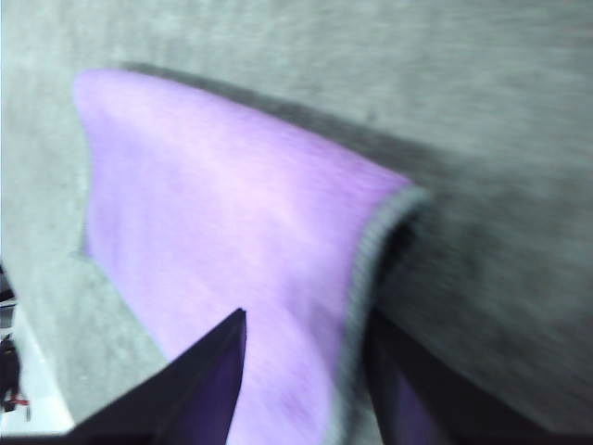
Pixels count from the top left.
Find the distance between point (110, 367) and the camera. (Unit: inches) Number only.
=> 10.3
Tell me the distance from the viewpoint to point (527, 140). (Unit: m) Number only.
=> 0.096
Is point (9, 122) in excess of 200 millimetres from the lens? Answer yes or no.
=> Yes
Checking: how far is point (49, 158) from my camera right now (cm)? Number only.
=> 36.6
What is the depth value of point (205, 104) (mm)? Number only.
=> 166
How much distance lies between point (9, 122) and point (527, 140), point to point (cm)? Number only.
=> 56.2
